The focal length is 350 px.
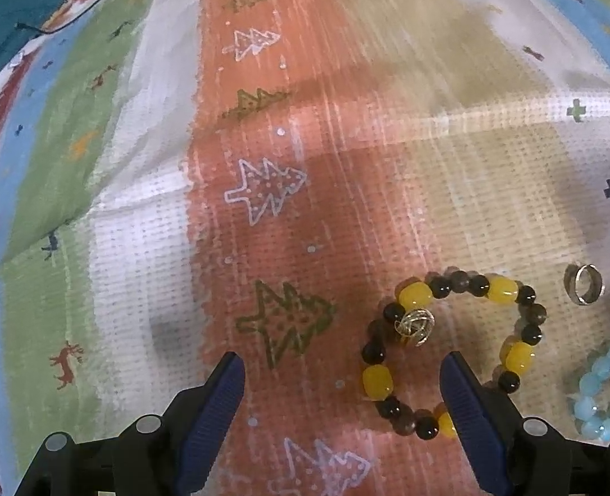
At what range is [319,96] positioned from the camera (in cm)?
18.4

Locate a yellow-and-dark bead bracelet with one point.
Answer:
(454, 345)

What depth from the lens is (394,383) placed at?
0.130m

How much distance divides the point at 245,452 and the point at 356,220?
0.114 m

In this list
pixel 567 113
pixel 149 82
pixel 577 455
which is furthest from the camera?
pixel 149 82

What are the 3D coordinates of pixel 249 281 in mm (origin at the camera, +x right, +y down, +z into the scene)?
(-26, 15, 155)

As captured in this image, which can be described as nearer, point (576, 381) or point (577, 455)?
point (577, 455)

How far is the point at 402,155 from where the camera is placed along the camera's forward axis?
0.542ft

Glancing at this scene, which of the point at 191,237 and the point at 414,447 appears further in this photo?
the point at 191,237

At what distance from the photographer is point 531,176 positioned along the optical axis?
0.148 metres

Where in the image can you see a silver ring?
(584,283)

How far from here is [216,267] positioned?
6.30 inches

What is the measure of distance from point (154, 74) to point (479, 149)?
23.4 centimetres

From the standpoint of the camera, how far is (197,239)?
0.547ft

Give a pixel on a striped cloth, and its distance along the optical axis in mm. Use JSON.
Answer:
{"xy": [280, 126], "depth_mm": 179}

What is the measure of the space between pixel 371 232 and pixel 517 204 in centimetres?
7.5

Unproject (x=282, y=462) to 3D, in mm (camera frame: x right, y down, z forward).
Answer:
(-11, 86, 121)

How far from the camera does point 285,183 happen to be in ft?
0.561

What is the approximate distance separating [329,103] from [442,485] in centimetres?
19.8

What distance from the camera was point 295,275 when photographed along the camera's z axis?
0.154 meters
